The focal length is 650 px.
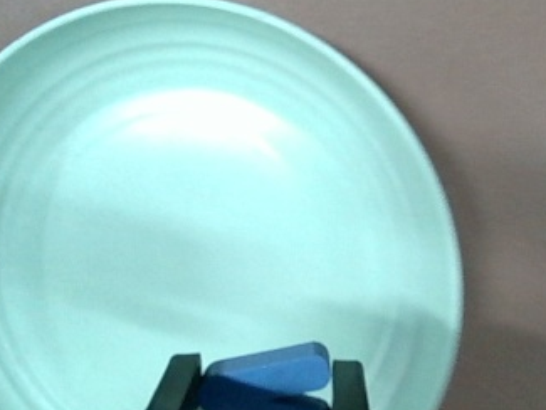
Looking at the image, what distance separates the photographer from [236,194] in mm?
242

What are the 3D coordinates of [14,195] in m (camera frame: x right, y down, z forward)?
(-0.099, -0.004, 0.254)

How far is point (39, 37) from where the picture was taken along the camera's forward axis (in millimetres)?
224

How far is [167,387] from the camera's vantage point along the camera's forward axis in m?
0.151

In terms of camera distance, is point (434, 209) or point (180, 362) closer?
point (180, 362)

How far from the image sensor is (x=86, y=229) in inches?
10.02

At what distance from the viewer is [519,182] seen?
0.750 feet

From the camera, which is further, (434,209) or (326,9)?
(326,9)

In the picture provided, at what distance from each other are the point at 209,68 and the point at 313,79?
39 millimetres

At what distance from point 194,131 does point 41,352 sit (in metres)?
0.108

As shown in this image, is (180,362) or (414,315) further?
(414,315)

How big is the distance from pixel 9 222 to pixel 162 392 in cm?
13.6

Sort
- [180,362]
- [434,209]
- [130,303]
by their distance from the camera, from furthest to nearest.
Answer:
[130,303] → [434,209] → [180,362]

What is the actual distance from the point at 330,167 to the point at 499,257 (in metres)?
0.070

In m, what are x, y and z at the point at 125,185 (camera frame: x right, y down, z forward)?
(-0.056, -0.008, 0.249)

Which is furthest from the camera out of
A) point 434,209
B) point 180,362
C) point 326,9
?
point 326,9

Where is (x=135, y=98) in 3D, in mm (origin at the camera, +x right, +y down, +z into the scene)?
(-51, -40, 241)

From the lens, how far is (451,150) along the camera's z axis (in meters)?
0.231

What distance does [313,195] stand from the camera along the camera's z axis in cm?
23.6

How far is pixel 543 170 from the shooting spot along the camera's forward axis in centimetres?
22.7

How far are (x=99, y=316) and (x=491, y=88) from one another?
17.1 centimetres

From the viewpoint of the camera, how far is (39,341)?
0.870 feet

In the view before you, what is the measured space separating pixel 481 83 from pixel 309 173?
0.069 metres
